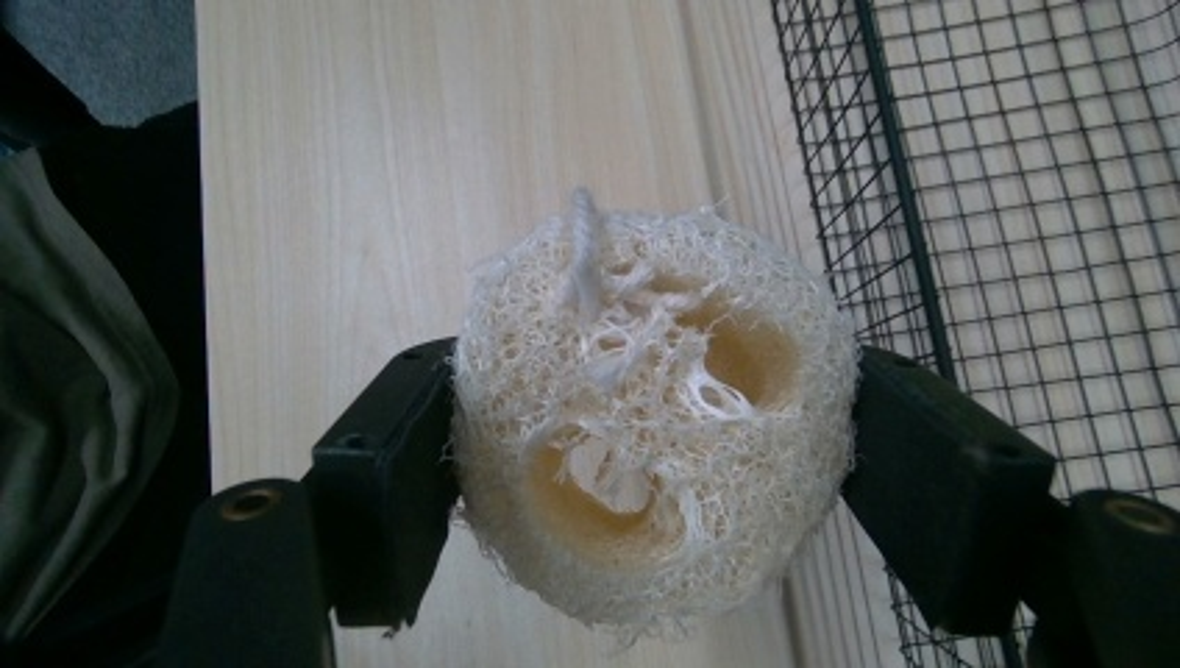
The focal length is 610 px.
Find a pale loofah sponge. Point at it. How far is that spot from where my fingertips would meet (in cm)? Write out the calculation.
Where the fingertips would meet: at (636, 368), depth ≈ 11.2 cm
Pale loofah sponge: at (658, 349), depth ≈ 7.1 cm
Ahead = object depth - fingertip depth = 7.1 - 11.2 = -4.1 cm
Right of the fingertips ≈ -0.1 cm
Down from the fingertips ≈ -0.5 cm
Distance = √(ahead² + right² + down²) = √((-4.1)² + (-0.1)² + (-0.5)²) = 4.1 cm
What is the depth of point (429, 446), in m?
0.076
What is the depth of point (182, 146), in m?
0.367
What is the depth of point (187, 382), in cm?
34.6
